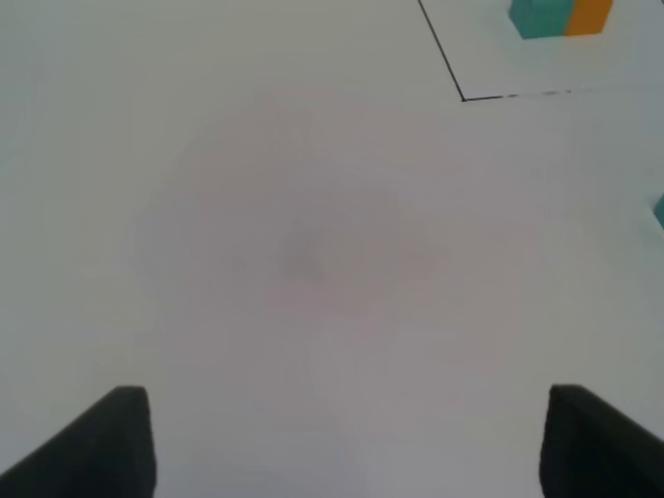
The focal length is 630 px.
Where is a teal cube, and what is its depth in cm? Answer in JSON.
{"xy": [535, 18], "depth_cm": 54.8}
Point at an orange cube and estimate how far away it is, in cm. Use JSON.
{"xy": [588, 16], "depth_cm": 55.4}
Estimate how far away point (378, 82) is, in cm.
51.8
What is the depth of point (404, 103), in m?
0.51
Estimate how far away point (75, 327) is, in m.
0.37
